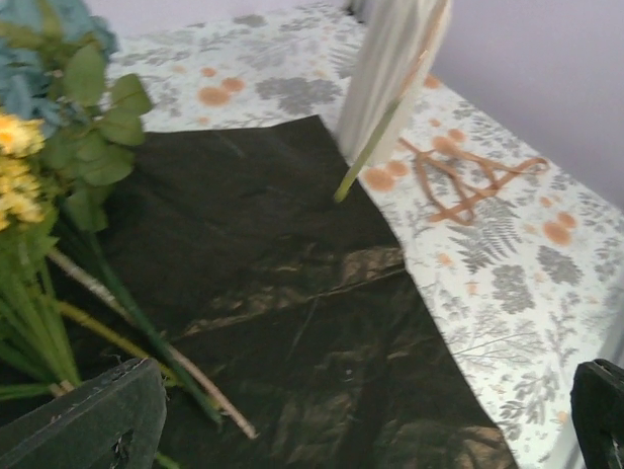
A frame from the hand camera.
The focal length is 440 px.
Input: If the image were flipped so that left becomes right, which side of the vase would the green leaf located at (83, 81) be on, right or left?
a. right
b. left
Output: a.
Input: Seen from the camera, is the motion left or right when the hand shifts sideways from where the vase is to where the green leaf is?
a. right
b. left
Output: b.
